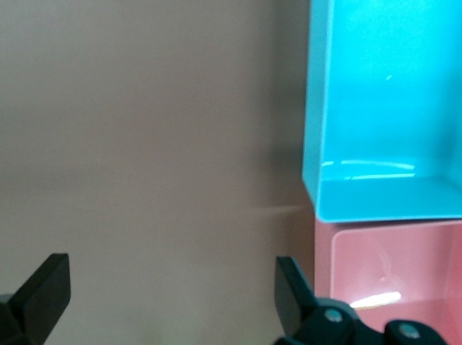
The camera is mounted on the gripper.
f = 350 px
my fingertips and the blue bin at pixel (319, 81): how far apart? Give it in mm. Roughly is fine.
~312 mm
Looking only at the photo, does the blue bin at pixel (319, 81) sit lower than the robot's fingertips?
no
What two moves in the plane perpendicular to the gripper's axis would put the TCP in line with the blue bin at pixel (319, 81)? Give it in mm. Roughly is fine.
right: 153 mm, up: 95 mm
